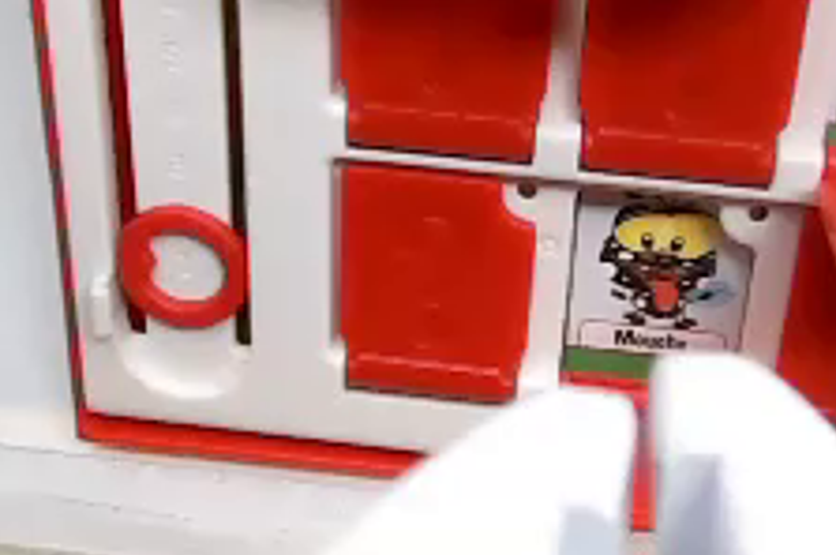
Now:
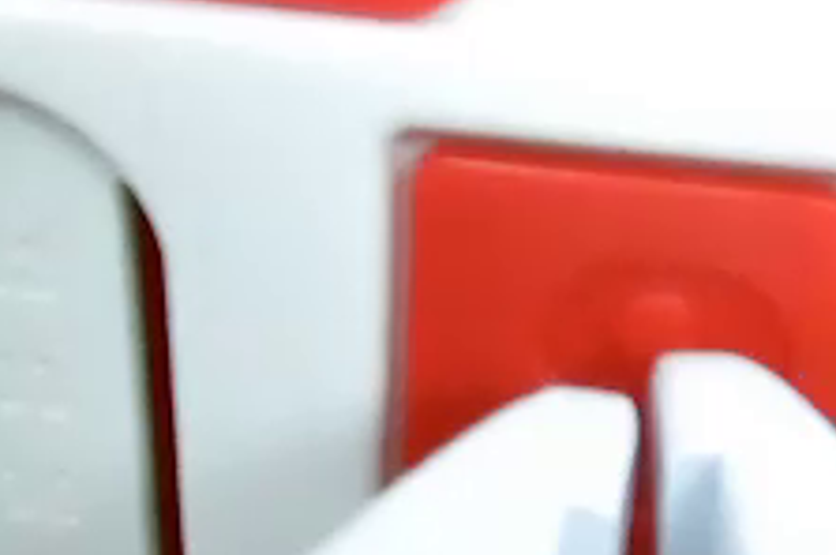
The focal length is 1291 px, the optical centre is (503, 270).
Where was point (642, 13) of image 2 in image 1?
out of view
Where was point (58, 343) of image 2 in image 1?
out of view
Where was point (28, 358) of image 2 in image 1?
out of view
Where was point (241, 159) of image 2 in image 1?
out of view
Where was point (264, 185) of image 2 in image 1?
out of view
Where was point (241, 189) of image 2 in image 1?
out of view
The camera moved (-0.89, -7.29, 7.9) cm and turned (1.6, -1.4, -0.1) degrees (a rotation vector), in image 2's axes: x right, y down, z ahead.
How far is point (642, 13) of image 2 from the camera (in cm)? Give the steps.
In image 1: out of view, so can't triangulate
Estimated depth ≈ 6.1 cm
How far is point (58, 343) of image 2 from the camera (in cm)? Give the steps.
In image 1: out of view, so can't triangulate
Estimated depth ≈ 7.5 cm
